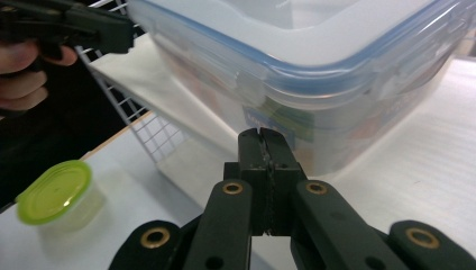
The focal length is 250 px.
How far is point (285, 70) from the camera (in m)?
0.087
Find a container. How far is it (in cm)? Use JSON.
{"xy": [60, 203], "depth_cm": 33.8}
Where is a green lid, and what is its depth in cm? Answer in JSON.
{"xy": [45, 200], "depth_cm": 34.5}
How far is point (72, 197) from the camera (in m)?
0.341
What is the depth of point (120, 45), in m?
0.183
